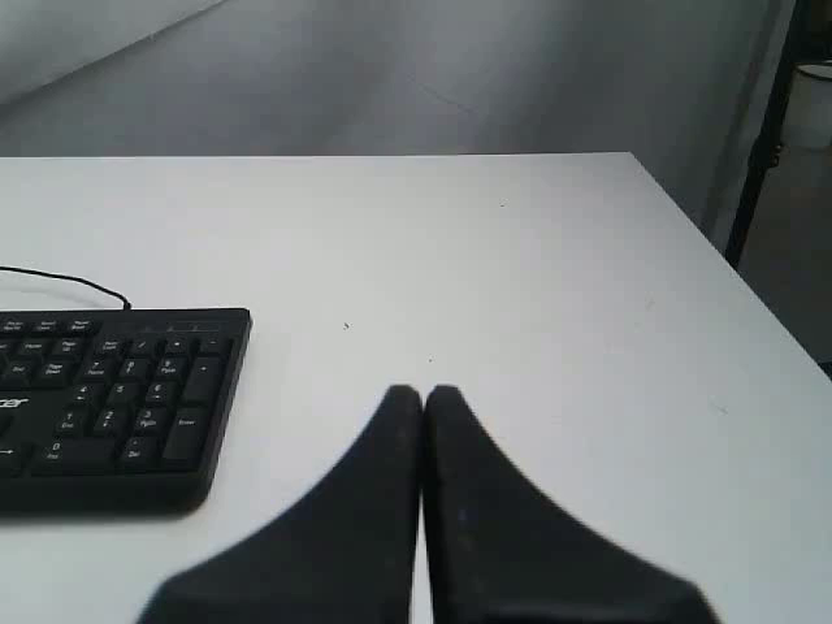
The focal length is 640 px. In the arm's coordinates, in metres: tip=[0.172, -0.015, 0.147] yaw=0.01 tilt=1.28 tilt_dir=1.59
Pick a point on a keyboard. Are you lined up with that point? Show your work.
Keyboard: pixel (118, 397)
Where the gripper would land if lowered straight down: below the image
Error right in the image ≈ -0.155 m
Error up in the image ≈ 0.160 m
Image right, in the arm's axes = (cos(yaw), sin(yaw)) = (cos(0.01), sin(0.01)) = (1.000, 0.010)
Image up, in the arm's axes = (-sin(yaw), cos(yaw)) = (-0.010, 1.000)
Move = error right × image right + error up × image up = -0.155 × (1.000, 0.010) + 0.160 × (-0.010, 1.000) = (-0.157, 0.158) m
Goal = tip + move = (0.172, -0.015) + (-0.157, 0.158) = (0.015, 0.143) m
Distance to move = √((-0.157)² + 0.158²) = 0.223 m
Lined up (within 0.02 m)? 0.223 ≥ 0.02, so no
